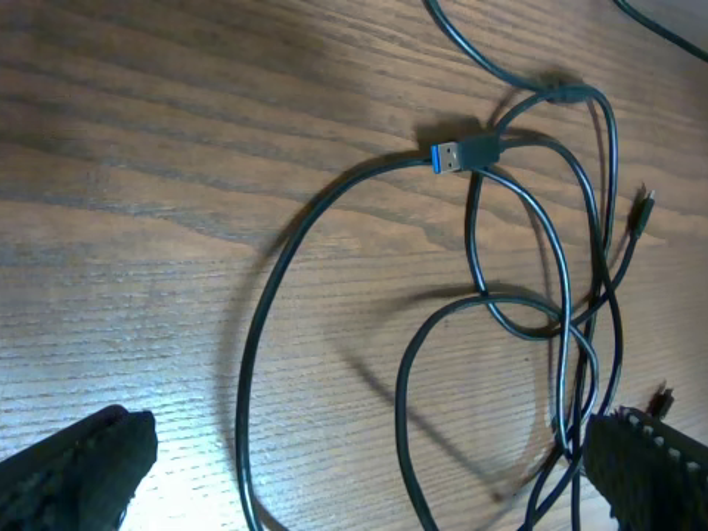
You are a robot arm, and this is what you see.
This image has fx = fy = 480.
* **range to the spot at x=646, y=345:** 32.5 centimeters.
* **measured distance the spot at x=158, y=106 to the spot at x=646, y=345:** 33.4 centimeters.
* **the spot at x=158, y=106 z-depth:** 16.6 centimeters.
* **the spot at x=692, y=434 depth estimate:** 37.1 centimeters.
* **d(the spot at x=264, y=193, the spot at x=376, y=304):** 7.0 centimeters.
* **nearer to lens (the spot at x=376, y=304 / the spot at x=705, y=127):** The spot at x=376, y=304.
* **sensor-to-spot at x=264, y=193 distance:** 18.6 centimeters.
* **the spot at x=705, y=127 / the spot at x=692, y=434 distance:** 24.0 centimeters.
